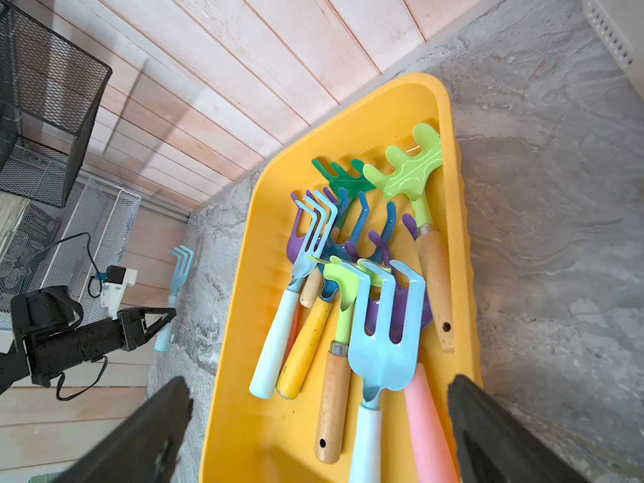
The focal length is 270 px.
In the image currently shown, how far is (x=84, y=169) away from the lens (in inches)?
25.71

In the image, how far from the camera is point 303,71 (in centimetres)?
39.7

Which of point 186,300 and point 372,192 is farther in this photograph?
point 186,300

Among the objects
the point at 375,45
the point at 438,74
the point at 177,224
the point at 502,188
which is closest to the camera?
the point at 502,188

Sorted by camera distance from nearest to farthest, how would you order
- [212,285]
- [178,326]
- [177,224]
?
[212,285] → [178,326] → [177,224]

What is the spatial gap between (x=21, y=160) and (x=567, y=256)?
836 millimetres

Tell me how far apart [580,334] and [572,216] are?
6.7 cm

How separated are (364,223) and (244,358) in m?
0.192

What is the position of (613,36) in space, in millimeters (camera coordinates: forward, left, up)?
(169, -184, 120)

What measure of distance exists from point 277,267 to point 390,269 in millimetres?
161

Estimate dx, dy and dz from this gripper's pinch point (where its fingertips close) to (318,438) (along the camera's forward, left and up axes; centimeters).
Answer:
(13.1, 0.4, -10.3)

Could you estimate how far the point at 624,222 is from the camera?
0.155m

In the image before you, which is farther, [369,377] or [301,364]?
[301,364]

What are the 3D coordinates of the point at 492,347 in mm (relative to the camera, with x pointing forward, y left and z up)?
(183, -115, -67)

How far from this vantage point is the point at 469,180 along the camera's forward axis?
0.225 m

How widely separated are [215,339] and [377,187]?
38.4 centimetres

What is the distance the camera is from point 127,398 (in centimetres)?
67.7

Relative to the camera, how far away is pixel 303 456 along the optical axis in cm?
25.7

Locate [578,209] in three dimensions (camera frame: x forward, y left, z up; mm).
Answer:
(171, -162, 19)

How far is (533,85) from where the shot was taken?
0.211 m

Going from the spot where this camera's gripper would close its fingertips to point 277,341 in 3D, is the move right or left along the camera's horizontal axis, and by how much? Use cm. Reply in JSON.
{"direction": "left", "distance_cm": 4.8}

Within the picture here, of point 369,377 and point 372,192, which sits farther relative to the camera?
point 372,192

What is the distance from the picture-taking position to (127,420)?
0.076m

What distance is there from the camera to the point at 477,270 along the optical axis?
20.2cm

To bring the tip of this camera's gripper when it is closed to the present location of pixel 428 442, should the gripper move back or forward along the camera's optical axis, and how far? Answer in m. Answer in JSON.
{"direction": "forward", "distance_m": 0.074}

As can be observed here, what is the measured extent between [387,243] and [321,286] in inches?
3.31

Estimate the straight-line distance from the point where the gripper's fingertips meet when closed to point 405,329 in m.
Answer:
0.119
